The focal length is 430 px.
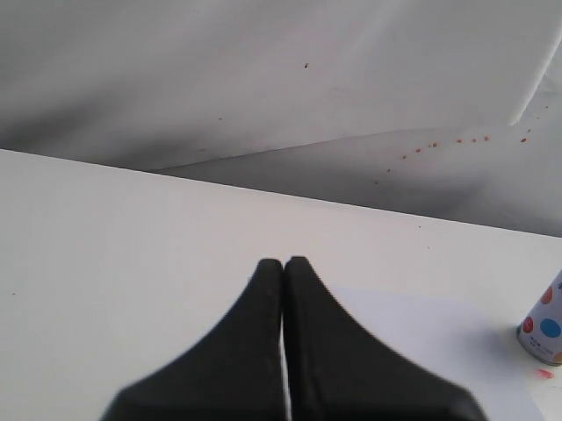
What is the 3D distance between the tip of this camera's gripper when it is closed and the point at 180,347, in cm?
34.5

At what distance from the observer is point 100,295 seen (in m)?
0.46

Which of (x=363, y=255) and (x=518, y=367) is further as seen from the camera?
(x=363, y=255)

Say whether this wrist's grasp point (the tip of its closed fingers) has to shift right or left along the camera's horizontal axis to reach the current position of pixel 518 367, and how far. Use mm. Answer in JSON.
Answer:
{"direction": "right", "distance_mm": 280}

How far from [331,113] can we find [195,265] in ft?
1.20

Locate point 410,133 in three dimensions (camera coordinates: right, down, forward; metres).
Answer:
(0.236, -0.104, 0.784)

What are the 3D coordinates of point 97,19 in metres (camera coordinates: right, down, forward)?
(-0.256, -0.242, 0.615)

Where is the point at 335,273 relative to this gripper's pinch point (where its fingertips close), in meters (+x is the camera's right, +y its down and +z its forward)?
(0.073, 0.077, 0.455)

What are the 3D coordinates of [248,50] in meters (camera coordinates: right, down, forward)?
(-0.048, -0.214, 0.659)

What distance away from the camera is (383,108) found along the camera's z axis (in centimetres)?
74.4

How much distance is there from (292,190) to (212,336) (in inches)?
30.06

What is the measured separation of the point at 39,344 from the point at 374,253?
43.0 cm

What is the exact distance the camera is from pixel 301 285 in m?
0.10

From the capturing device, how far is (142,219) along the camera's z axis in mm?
569

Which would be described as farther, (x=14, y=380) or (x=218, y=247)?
(x=218, y=247)

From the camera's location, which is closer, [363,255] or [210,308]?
[210,308]

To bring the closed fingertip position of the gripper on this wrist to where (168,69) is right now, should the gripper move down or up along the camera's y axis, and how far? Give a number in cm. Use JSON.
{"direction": "up", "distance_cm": 21.9}

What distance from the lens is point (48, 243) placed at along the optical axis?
49.7cm

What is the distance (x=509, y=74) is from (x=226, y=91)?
46.2 cm

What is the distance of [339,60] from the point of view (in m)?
0.68

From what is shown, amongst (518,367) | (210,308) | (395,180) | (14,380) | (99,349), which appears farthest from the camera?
(395,180)

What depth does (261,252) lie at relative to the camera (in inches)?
22.54

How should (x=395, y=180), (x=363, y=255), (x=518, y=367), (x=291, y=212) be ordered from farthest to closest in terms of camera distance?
(x=395, y=180) → (x=291, y=212) → (x=363, y=255) → (x=518, y=367)

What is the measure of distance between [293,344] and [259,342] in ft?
0.06

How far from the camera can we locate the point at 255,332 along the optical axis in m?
0.08

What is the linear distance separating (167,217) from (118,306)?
0.16m

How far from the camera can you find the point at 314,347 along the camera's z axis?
0.236 ft
